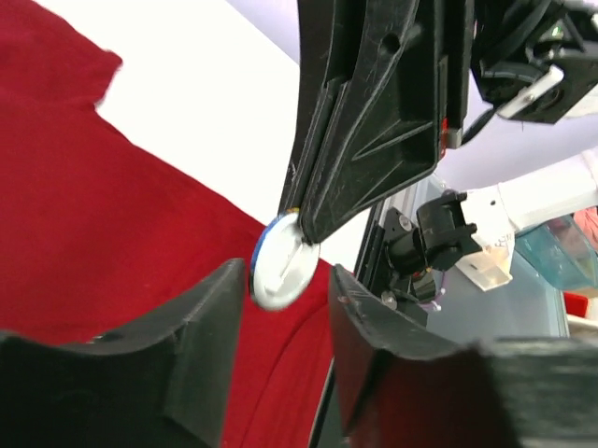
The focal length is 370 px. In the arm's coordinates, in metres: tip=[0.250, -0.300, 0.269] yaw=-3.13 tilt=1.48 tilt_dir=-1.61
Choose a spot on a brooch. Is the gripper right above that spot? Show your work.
Brooch: pixel (278, 266)
Spot straight below the gripper: (284, 270)
Error right in the picture ~ -0.006 m
Error up in the picture ~ -0.003 m
Picture right, in the arm's axes = (cos(yaw), sin(yaw)) = (cos(-3.13), sin(-3.13)) = (-1.000, -0.012)
Picture up, in the arm's axes = (-sin(yaw), cos(yaw)) = (0.012, -1.000)
Move = error right * picture right + error up * picture up = -0.006 * (-1.000, -0.012) + (-0.003) * (0.012, -1.000) = (0.006, 0.003) m
Target = tip + move = (0.250, -0.300) + (0.006, 0.003) = (0.256, -0.297) m
Length of the move = sqrt(0.006**2 + 0.003**2) = 0.007 m
Lined up (within 0.02 m)? 0.007 < 0.02, so yes
